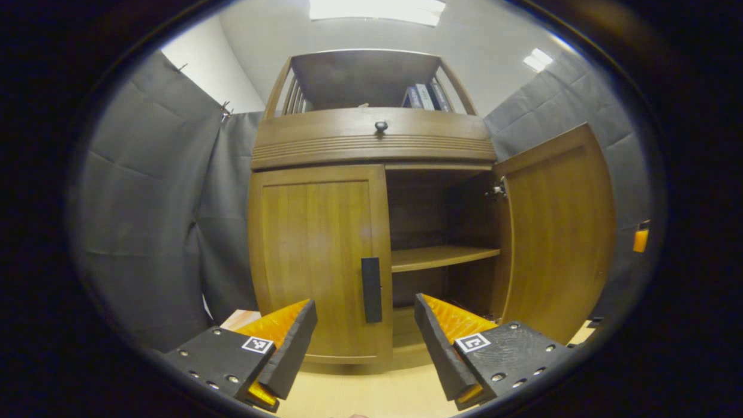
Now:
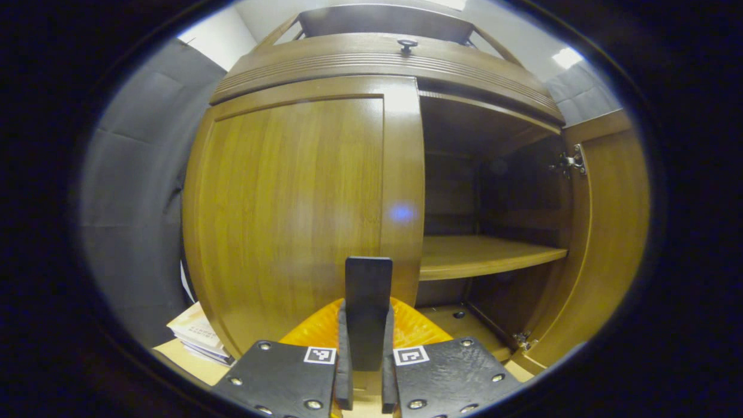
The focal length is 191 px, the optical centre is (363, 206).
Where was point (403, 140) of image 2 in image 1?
[379, 205]
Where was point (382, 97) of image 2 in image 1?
[367, 180]
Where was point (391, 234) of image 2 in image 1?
[379, 245]
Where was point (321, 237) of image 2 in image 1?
[346, 249]
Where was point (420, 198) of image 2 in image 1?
[390, 228]
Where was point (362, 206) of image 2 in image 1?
[364, 234]
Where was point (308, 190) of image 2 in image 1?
[338, 228]
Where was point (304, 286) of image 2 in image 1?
[339, 275]
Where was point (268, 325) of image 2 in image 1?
[316, 304]
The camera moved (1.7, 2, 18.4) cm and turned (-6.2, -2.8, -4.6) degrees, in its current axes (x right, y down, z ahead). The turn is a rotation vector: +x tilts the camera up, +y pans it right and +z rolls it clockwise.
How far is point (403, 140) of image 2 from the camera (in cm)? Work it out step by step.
Match in image 1: (379, 205)
Lens distortion: too large to triangulate
Depth ≈ 14.8 cm
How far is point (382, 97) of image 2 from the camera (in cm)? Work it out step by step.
Match in image 1: (367, 180)
Lens distortion: too large to triangulate
Depth ≈ 15.1 cm
